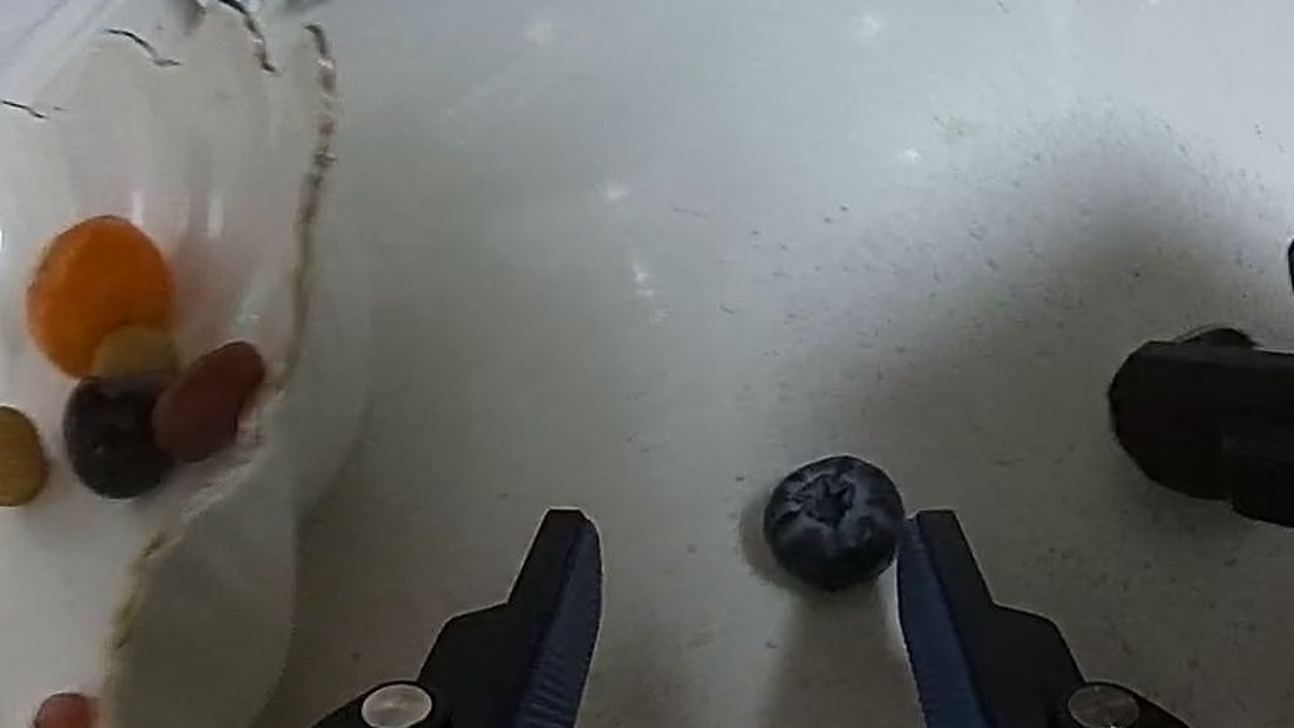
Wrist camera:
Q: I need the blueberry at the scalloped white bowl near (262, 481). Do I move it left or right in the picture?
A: left
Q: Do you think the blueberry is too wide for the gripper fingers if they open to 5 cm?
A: no
